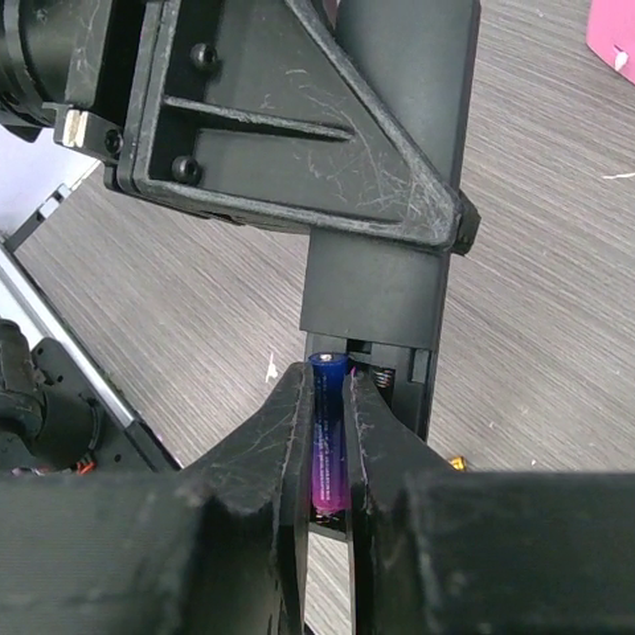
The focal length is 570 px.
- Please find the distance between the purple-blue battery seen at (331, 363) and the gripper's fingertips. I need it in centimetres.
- 0.8 cm
